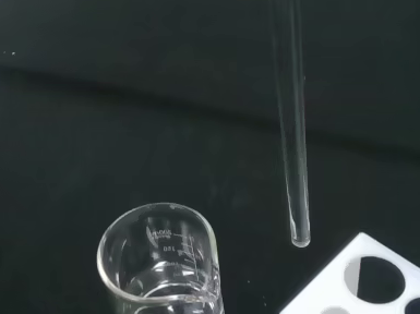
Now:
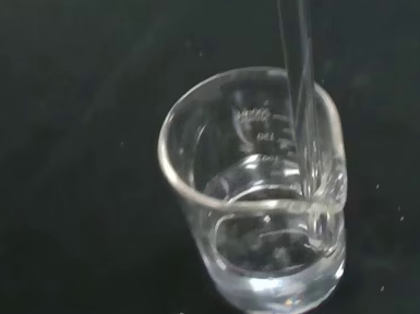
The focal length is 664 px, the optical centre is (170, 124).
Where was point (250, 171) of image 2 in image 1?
[158, 273]
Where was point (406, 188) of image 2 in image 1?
[268, 282]
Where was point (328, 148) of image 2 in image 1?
[209, 257]
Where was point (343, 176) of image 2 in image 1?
[217, 276]
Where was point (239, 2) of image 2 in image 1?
[148, 139]
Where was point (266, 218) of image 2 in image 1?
[170, 307]
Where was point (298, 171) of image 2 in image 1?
[192, 272]
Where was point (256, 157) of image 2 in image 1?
[163, 263]
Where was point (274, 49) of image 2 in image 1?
[174, 177]
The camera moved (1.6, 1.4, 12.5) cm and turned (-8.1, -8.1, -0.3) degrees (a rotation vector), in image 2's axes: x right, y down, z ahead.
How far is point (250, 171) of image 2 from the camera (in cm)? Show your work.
Same point in image 1: (158, 273)
Lens distortion: small
With the camera's turn undone = (158, 273) rotated by (8.1, 8.1, 0.3) degrees = (251, 178)
Shift in y = 178 − 171 = 7 px, too small to triangulate
Depth by eye ≈ 30.8 cm
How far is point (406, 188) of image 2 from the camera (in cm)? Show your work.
Same point in image 1: (268, 282)
Lens distortion: small
With the camera's turn undone = (268, 282) rotated by (8.1, 8.1, 0.3) degrees = (363, 189)
Shift in x = 363 − 406 = -43 px
Pixels from centre = 363 − 170 = 193 px
Depth = (focal length × move right − pixels from centre × move ahead) / shift = (664 × 1.6 − 193 × 12.5) / (-43) = (1062.4 − 2412.5) / (-43) = -1350.1 / (-43) = 31.4 cm
